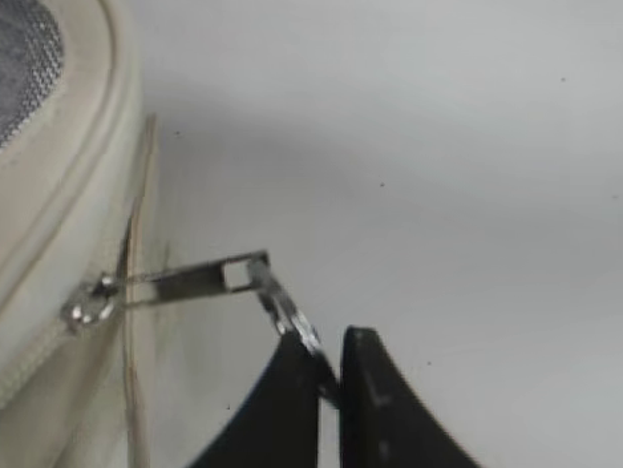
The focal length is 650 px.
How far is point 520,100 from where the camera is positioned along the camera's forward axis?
0.29m

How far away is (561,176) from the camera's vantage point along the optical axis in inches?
10.91

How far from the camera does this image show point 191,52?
32.1 cm

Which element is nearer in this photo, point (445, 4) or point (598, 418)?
point (598, 418)

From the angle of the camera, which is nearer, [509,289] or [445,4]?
[509,289]

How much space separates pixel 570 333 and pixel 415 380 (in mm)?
62

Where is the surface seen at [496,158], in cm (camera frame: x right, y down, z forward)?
(8.1, -3.3, 28.4)

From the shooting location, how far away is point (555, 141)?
0.28 m

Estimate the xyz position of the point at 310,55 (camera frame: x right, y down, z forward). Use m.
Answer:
(-0.001, -0.088, 0.316)

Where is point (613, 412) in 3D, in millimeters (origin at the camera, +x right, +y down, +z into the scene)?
(107, 63, 236)

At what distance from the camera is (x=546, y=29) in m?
0.31

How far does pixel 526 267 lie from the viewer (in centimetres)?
26.2

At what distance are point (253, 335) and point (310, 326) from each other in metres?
0.02

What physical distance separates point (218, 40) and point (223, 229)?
10.6cm

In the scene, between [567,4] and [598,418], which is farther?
[567,4]

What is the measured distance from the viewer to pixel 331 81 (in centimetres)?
30.8

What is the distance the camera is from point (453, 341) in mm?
251

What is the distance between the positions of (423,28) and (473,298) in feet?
0.46

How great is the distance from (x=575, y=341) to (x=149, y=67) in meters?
0.23

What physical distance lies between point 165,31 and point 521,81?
6.96 inches

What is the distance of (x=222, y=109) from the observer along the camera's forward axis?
1.003 feet
